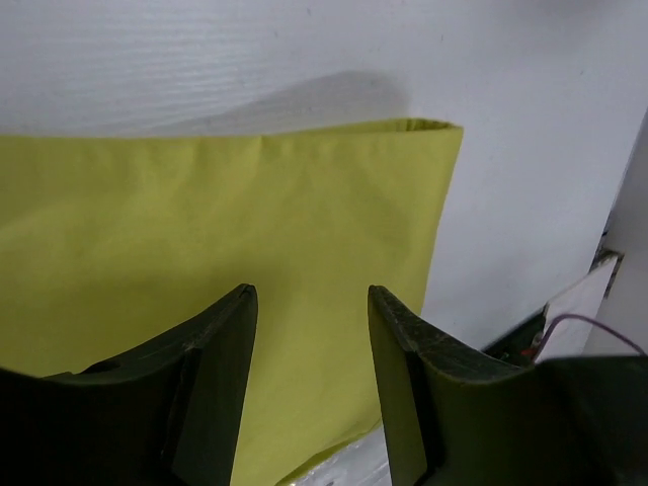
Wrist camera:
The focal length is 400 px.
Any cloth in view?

Yes.

